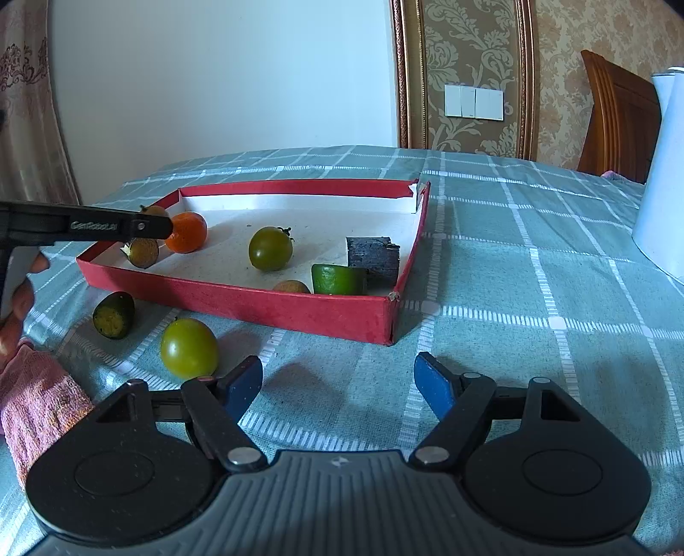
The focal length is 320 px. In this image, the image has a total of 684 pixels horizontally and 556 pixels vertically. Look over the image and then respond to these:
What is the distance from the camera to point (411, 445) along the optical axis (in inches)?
5.08

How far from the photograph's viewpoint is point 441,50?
63.2 cm

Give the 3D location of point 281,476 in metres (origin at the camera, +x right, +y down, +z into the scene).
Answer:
(-0.011, 0.035, 0.050)

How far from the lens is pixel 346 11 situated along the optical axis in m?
0.645

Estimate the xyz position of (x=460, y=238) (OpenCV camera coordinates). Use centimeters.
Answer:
(11.1, -4.3, 27.8)

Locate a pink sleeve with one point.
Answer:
(39, 398)

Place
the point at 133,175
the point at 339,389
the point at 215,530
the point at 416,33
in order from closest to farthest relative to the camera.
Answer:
the point at 215,530
the point at 339,389
the point at 416,33
the point at 133,175

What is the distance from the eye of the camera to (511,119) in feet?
2.358

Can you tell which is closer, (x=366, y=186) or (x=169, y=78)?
(x=366, y=186)

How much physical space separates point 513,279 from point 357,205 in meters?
0.175

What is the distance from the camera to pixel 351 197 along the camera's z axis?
0.327m

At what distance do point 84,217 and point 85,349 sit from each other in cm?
11.1

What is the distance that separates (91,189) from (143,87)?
1.538 feet

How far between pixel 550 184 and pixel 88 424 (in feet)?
1.850

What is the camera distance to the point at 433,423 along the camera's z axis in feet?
0.451

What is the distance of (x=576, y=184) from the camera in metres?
0.421

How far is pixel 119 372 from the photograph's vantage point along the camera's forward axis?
0.171 m

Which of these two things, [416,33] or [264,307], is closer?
[264,307]
